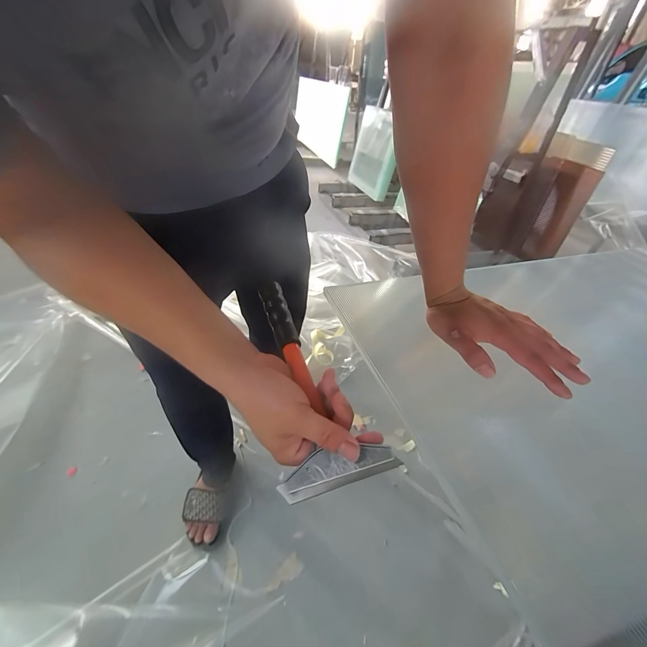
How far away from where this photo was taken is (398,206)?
7.229 ft

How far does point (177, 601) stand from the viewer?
699 millimetres

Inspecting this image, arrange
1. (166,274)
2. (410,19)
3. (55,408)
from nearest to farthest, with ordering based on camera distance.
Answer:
(410,19) < (166,274) < (55,408)

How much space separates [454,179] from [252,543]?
914 mm

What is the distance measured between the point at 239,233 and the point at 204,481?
0.648m

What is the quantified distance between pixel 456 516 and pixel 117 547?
2.970 feet

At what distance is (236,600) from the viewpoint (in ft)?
2.279

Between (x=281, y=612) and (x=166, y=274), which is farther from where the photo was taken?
(x=281, y=612)

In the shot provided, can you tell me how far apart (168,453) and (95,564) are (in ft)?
0.981

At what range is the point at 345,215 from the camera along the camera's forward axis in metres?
2.437

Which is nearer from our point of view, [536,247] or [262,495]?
[262,495]

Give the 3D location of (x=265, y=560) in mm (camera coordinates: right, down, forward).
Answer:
(-146, 596, 759)

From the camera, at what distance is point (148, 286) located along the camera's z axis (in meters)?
0.280

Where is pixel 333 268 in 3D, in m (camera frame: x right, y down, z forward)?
(0.060, -0.314, 1.726)

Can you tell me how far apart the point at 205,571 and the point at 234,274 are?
0.718 metres

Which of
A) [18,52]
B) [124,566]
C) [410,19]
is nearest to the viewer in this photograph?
[18,52]

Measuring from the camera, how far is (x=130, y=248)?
0.287 m

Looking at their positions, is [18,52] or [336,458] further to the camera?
[336,458]

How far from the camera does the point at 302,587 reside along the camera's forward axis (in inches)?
28.57

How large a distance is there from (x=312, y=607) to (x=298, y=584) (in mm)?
55

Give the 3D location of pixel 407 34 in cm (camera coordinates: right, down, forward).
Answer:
(6.2, -21.4, 22.4)

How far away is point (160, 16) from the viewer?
0.151 meters

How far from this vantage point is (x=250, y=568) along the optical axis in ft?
2.434
